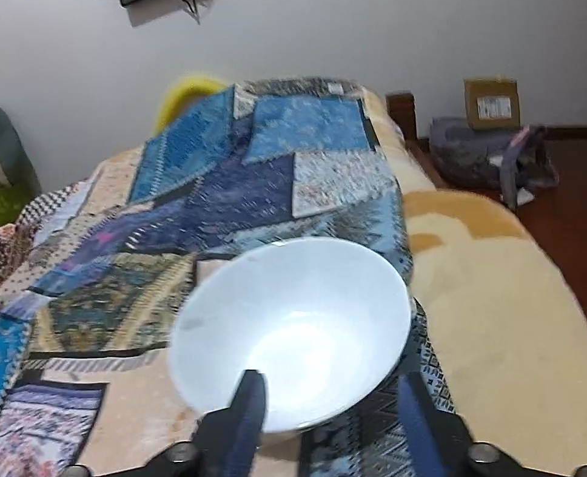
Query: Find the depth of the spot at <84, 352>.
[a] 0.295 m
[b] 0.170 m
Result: [a]
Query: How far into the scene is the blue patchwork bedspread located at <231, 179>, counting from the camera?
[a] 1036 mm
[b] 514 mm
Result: [b]
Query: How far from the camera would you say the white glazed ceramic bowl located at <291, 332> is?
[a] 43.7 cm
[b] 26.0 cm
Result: [b]
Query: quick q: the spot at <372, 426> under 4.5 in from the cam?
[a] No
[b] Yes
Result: [a]
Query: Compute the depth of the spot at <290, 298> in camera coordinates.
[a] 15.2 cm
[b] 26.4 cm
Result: [b]
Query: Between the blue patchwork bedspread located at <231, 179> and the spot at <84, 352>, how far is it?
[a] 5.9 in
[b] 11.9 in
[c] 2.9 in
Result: [b]
